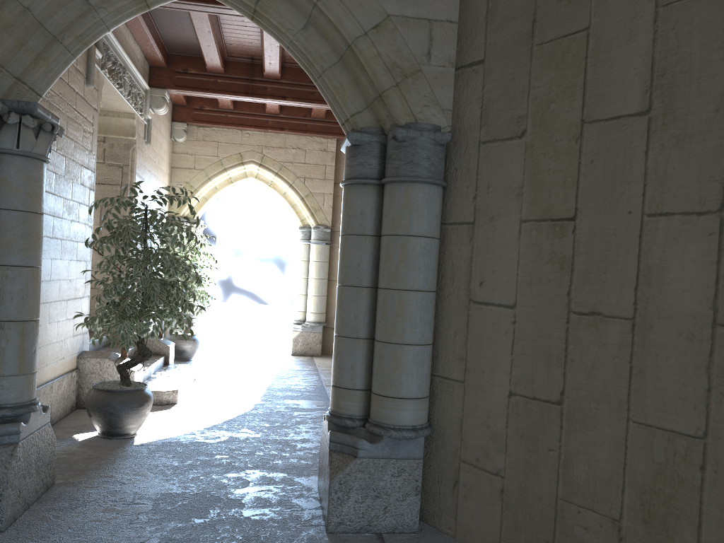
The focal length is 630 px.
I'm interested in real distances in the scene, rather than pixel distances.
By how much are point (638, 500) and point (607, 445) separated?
197 mm

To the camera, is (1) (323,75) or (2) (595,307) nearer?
(2) (595,307)

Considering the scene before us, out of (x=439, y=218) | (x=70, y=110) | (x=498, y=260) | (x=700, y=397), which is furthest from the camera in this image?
(x=70, y=110)

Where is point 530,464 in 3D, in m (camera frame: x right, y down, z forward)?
(0.64, 0.62, 2.39)

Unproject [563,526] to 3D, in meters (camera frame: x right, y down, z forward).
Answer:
(0.73, 0.81, 2.26)

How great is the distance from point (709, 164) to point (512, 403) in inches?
43.2

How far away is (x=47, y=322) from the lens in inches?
156

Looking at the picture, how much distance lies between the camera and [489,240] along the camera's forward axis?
2.59m

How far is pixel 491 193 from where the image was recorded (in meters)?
2.58

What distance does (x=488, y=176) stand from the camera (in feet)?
8.54

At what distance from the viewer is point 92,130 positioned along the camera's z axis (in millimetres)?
4694

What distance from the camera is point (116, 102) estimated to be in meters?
5.62

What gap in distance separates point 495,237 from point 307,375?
458 centimetres

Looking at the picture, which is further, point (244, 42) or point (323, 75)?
point (244, 42)

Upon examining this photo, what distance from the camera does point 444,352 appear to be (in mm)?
2781

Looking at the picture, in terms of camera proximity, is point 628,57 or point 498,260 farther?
point 498,260

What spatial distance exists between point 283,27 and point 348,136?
553mm

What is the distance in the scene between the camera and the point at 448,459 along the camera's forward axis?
8.99 ft

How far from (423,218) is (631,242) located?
874 mm

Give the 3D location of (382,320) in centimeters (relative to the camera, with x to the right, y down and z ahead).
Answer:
(9, 9, 272)

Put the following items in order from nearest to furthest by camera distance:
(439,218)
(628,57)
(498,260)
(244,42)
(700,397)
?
(700,397), (628,57), (498,260), (439,218), (244,42)

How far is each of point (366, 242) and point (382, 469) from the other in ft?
3.27

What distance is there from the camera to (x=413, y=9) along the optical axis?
2.65m
